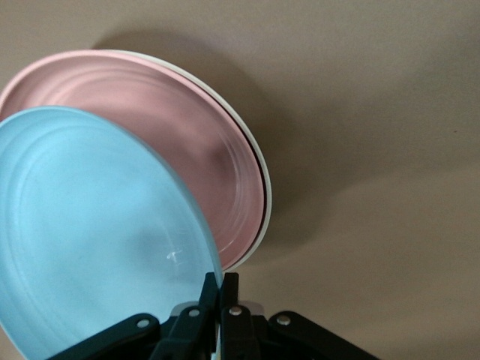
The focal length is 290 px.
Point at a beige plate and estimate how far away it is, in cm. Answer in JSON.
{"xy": [262, 196], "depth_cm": 19.0}
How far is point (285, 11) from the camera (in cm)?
16.3
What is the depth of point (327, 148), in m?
0.198
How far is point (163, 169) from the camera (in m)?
0.146
